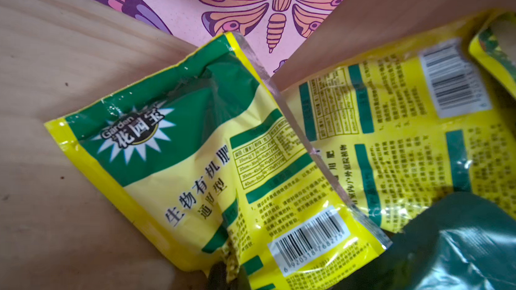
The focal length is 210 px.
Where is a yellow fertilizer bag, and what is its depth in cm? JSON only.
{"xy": [417, 119], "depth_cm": 10.3}
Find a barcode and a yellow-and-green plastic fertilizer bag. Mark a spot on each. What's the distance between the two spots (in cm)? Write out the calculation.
Barcode: at (314, 238), depth ≈ 9.1 cm
Yellow-and-green plastic fertilizer bag: at (190, 149), depth ≈ 9.0 cm
Offset across the image ≈ 6.5 cm
Depth offset = 9.1 − 9.0 = 0.1 cm
Distance = √(offset across the image² + depth offset²) = √(6.5² + 0.1²) = 6.5 cm
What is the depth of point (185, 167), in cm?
8.9
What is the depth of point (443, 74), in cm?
10.2
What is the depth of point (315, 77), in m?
0.138
